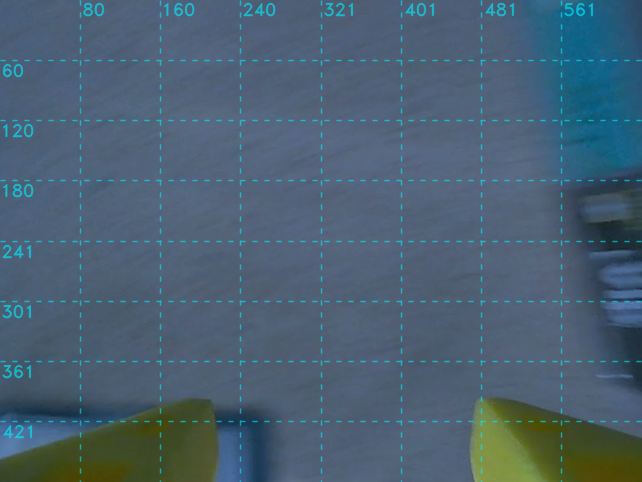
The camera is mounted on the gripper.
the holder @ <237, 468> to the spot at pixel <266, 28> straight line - 213 millimetres
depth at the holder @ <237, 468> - 263 millimetres
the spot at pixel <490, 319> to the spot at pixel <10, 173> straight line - 258 millimetres
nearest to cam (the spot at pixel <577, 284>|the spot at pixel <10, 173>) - the spot at pixel <577, 284>
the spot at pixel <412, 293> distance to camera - 254 millimetres
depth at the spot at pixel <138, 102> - 278 millimetres
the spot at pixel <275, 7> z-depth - 264 millimetres
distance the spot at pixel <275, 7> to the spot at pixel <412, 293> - 154 millimetres
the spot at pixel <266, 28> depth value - 265 millimetres
